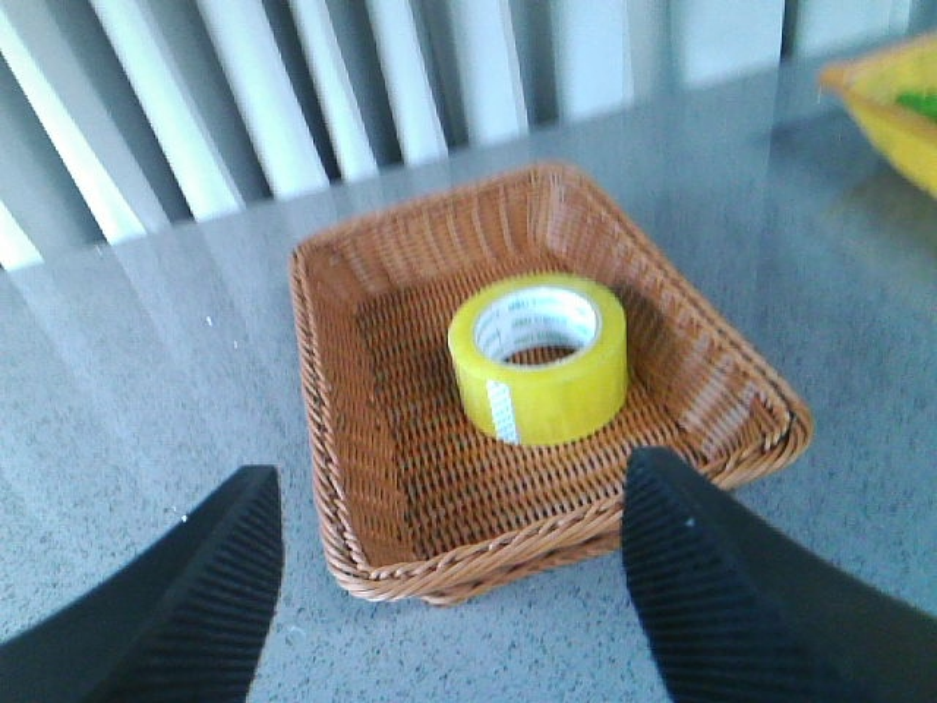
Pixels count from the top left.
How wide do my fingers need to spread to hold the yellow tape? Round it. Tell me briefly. The yellow tape: about 10 cm.
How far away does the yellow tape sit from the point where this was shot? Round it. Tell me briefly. 41 cm, roughly.
